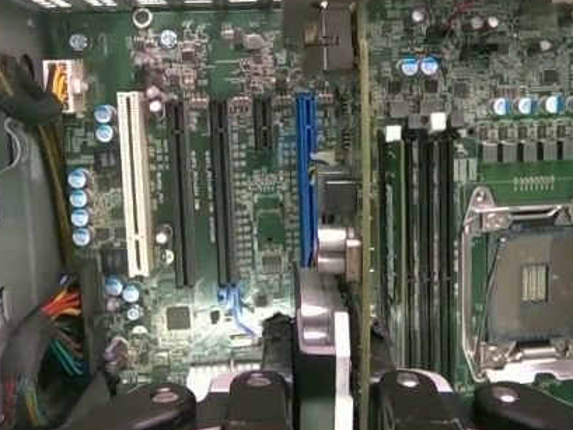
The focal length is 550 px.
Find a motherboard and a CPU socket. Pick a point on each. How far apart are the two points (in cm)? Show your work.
Motherboard: pixel (534, 144), depth: about 27.0 cm
CPU socket: pixel (530, 261), depth: about 28.1 cm
Gap across the image: about 5.9 cm
Depth gap = 28.1 - 27.0 = 1.1 cm
Total distance = sqrt(gap across the image^2 + depth gap^2) = sqrt(5.9^2 + 1.1^2) = 6.0 cm
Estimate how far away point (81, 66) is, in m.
0.255
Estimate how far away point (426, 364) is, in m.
0.281
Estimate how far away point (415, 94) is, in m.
0.270
